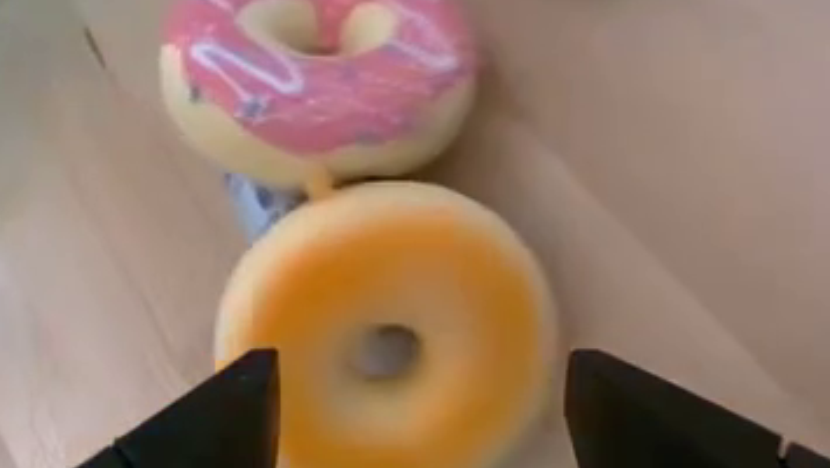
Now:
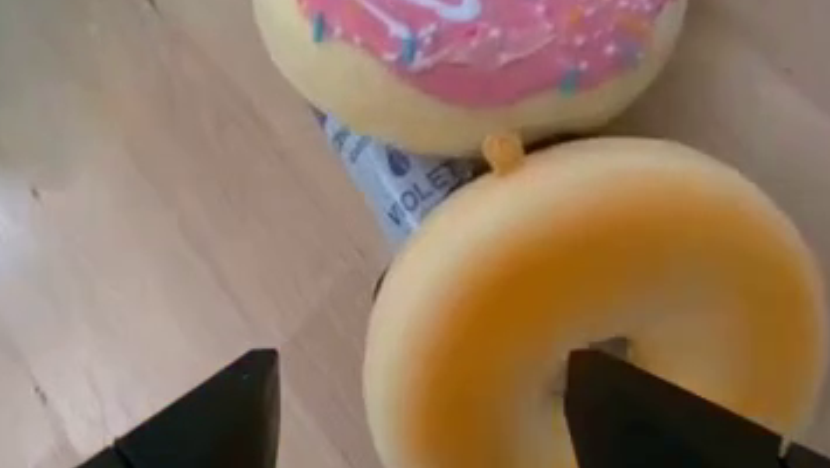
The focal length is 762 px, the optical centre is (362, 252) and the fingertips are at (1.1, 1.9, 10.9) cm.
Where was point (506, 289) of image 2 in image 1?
[310, 282]
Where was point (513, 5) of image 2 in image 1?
[328, 85]
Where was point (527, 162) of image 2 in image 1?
[336, 193]
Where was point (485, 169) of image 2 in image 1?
[306, 197]
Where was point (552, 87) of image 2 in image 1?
[354, 142]
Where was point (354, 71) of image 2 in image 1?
[215, 123]
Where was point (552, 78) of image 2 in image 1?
[353, 136]
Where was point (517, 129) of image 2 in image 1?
[329, 169]
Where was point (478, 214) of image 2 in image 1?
[295, 227]
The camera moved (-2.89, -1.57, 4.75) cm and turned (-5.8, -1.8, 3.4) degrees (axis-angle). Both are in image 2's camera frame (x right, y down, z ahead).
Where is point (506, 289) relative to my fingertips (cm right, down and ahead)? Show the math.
Match in image 1: (310, 282)
Lens distortion: small
Without the rotation = (310, 282) rotated by (5.8, 1.8, -3.4) degrees = (334, 207)
Parallax in x = 334 - 506 = -172 px
Pixels from centre = 334 - 362 = -28 px
Depth = (focal length * move right - pixels from centre * move ahead) / parallax = (762 * (-2.89) - (-28) * 4.75) / (-172) = (-2202.18 - (-133)) / (-172) = -2069.18 / (-172) = 12.0 cm
Right of the camera = (x - centre x) * depth / focal length = (506 - 362) * 12.0 / 762 = 2.3 cm
Down from the camera = (y - centre y) * depth / focal length = (289 - 252) * 12.0 / 762 = 0.6 cm
From the fingertips = (right, down, depth) - fingertips = (2.3, 0.6, 12.0) - (1.1, 1.9, 10.9) = (1.2, -1.3, 1.1) cm
Between the fingers? maybe
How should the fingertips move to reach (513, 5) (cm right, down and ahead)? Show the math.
Match in image 1: (328, 85)
Lens distortion: small
Without the rotation = (328, 85) rotated by (5.8, 1.8, -3.4) degrees = (339, 4)
Parallax in x = 339 - 513 = -174 px
Pixels from centre = 339 - 362 = -23 px
Depth = (focal length * move right - pixels from centre * move ahead) / parallax = (762 * (-2.89) - (-23) * 4.75) / (-174) = (-2202.18 - (-109.25)) / (-174) = -2092.93 / (-174) = 12.0 cm
Right of the camera = (x - centre x) * depth / focal length = (513 - 362) * 12.0 / 762 = 2.4 cm
Down from the camera = (y - centre y) * depth / focal length = (5 - 252) * 12.0 / 762 = -3.9 cm
From the fingertips = (right, down, depth) - fingertips = (2.4, -3.9, 12.0) - (1.1, 1.9, 10.9) = (1.3, -5.8, 1.1) cm
Between the fingers? no
